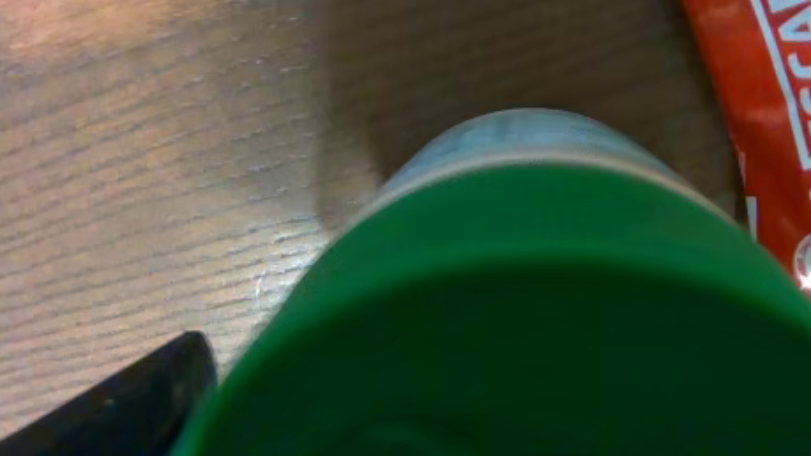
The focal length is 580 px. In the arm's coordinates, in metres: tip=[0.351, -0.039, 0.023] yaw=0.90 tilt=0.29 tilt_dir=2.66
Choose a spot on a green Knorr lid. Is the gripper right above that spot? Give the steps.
Green Knorr lid: pixel (543, 331)
Spot straight below the gripper: (479, 374)
Error right in the picture ≈ 0.009 m
Error up in the picture ≈ 0.020 m
Picture right, in the arm's axes = (cos(yaw), sin(yaw)) = (cos(0.90), sin(0.90)) = (0.622, 0.783)
Picture up, in the arm's axes = (-sin(yaw), cos(yaw)) = (-0.783, 0.622)
Move = error right × picture right + error up × picture up = 0.009 × (0.622, 0.783) + 0.020 × (-0.783, 0.622) = (-0.010, 0.019) m
New position = tip + move = (0.351, -0.039) + (-0.010, 0.019) = (0.341, -0.020) m
Length of the move = √((-0.010)² + 0.019²) = 0.021 m
Lined up (within 0.02 m)? 0.021 ≥ 0.02, so no
